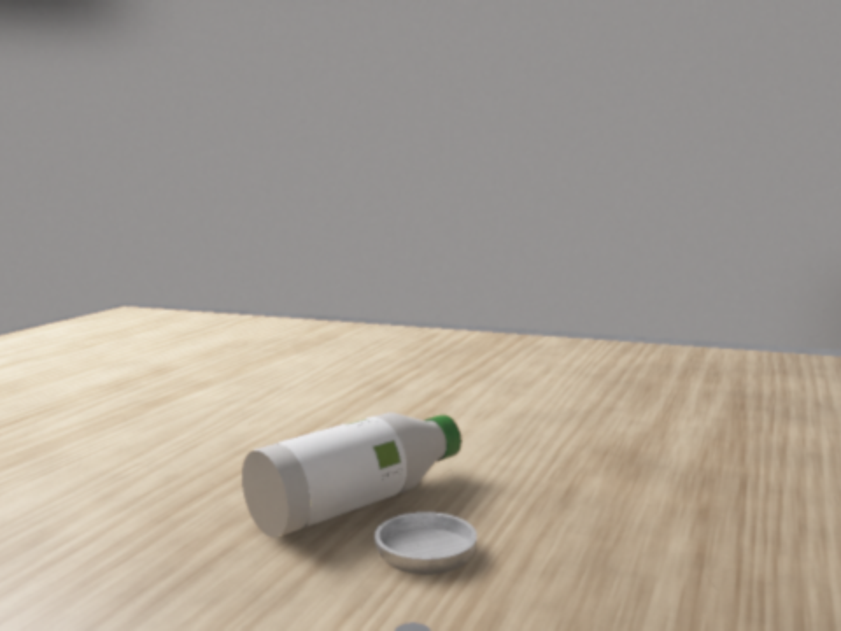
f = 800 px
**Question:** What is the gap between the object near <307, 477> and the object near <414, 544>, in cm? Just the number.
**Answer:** 2.6

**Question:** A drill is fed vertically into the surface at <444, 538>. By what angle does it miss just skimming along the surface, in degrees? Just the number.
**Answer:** 88

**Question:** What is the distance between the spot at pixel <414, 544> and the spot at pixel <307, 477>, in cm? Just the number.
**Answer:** 7.0

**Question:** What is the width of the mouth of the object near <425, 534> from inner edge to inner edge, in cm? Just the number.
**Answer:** 5.1

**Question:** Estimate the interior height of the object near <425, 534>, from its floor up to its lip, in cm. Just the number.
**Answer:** 0.8

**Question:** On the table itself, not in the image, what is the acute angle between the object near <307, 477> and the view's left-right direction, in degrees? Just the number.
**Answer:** 42

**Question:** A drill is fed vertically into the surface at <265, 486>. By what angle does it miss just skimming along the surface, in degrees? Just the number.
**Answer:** 0

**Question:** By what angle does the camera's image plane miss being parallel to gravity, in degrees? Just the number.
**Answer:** 11

